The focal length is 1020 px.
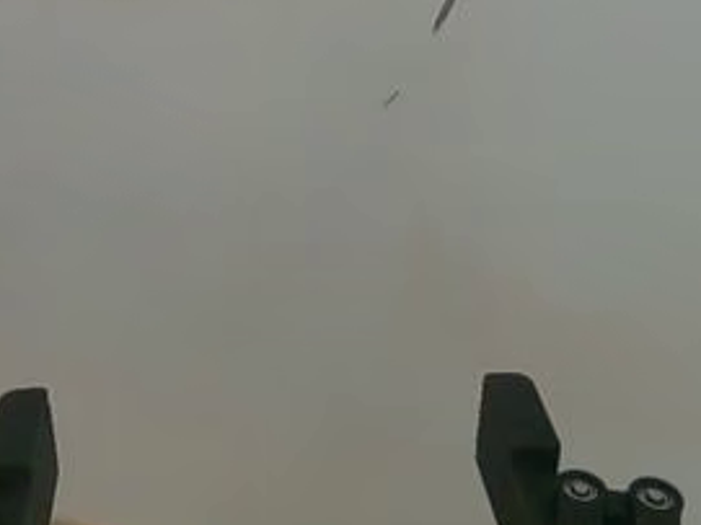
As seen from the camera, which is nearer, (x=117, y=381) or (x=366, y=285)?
(x=366, y=285)

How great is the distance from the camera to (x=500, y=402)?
0.17m

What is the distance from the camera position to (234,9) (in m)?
0.30

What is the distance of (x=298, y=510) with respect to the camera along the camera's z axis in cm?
37.9

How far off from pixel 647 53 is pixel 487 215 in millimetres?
66

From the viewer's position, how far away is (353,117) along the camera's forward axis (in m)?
0.31

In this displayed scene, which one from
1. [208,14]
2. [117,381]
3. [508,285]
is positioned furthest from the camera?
[117,381]

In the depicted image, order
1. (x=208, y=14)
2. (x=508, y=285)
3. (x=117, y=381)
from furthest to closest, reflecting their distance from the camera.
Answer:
(x=117, y=381), (x=508, y=285), (x=208, y=14)

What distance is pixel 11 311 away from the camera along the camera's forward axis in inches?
14.00

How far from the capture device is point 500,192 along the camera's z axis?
313 millimetres

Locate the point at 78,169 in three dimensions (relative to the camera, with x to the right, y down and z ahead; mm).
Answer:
(-89, -30, 326)

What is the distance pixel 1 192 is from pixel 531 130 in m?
0.17

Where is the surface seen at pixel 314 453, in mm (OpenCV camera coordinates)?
(-14, 67, 366)

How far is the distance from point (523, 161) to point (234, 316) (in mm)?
109

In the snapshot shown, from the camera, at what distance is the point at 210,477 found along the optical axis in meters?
0.38

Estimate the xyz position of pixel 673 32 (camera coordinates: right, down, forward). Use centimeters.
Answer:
(8.7, -6.3, 28.5)

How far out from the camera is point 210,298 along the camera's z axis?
342 mm

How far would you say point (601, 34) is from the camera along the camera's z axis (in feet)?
0.94

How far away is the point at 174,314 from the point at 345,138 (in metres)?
0.09

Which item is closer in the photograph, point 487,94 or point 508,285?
point 487,94

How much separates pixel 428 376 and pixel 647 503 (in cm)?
19.1

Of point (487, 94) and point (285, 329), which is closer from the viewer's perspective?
point (487, 94)

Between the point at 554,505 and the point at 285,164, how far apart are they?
7.11 inches
